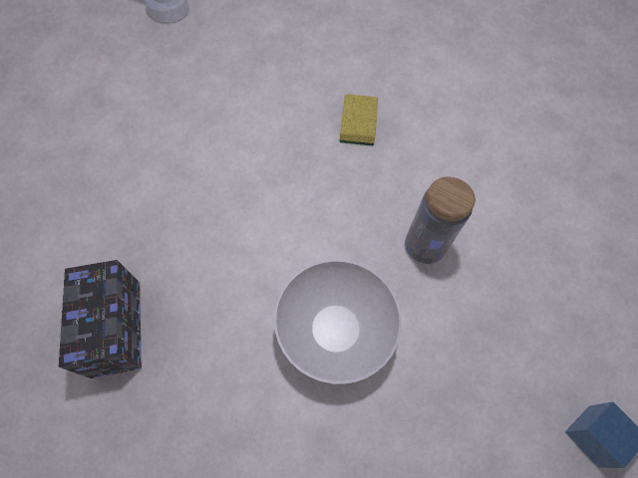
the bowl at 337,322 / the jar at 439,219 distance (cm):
20.5
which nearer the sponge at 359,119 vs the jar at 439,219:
jar
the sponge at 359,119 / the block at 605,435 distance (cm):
57.8
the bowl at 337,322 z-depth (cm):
62.6
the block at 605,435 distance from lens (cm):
52.0
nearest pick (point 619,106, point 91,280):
point 91,280
